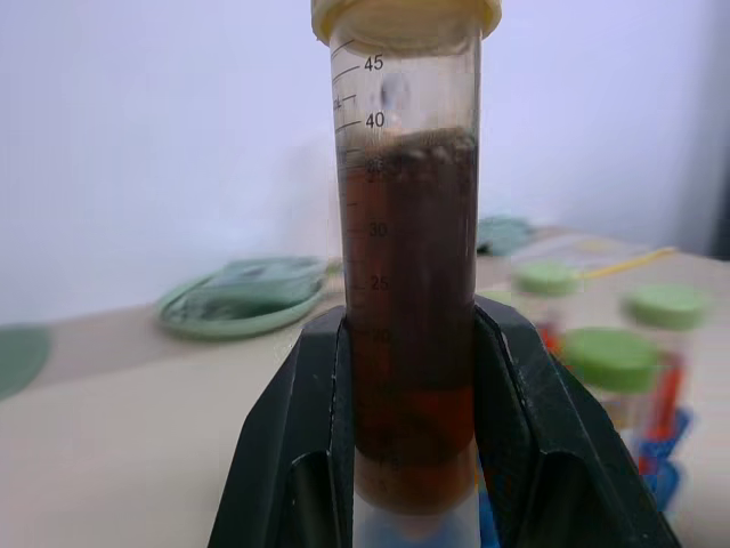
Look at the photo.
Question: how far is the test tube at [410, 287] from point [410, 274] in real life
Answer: 0.2 cm.

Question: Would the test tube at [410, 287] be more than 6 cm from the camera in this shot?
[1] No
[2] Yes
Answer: [2] Yes

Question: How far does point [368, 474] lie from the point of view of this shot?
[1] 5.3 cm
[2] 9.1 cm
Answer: [2] 9.1 cm

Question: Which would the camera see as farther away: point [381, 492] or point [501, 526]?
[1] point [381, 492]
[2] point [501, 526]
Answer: [1] point [381, 492]

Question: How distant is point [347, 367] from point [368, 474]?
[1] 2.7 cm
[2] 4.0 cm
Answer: [1] 2.7 cm

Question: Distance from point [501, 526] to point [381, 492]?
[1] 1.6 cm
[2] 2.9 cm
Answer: [2] 2.9 cm

